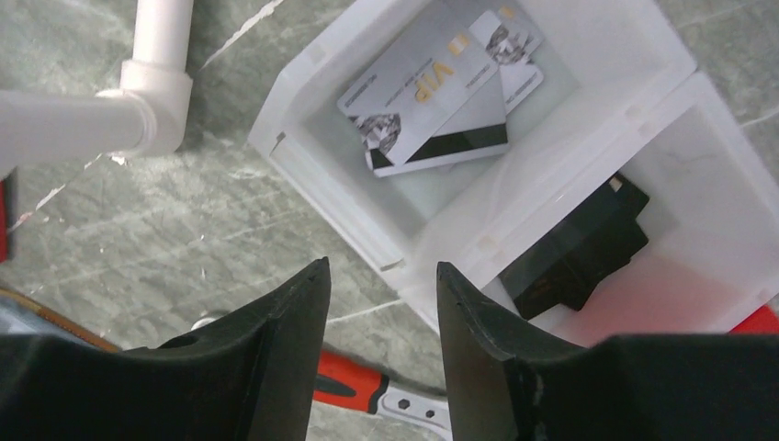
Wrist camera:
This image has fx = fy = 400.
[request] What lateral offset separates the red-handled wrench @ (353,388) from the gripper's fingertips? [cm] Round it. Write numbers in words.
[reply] two centimetres left
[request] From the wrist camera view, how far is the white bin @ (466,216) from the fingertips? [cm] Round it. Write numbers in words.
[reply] nine centimetres
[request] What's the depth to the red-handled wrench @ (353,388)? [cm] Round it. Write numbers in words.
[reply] twenty-seven centimetres
